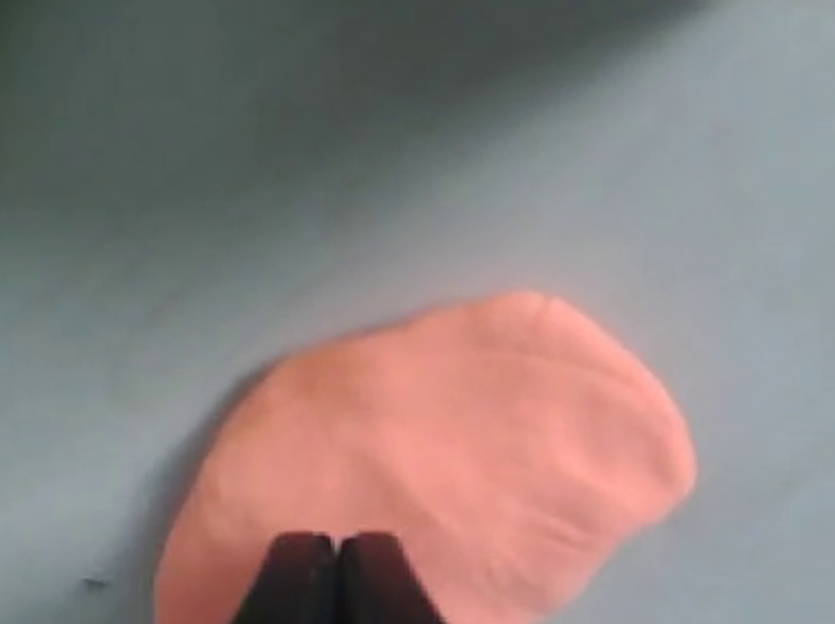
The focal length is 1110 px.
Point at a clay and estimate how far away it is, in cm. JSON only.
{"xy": [494, 430], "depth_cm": 12.7}
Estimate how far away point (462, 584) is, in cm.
13.2
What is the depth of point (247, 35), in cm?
12.4
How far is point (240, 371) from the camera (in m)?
0.139
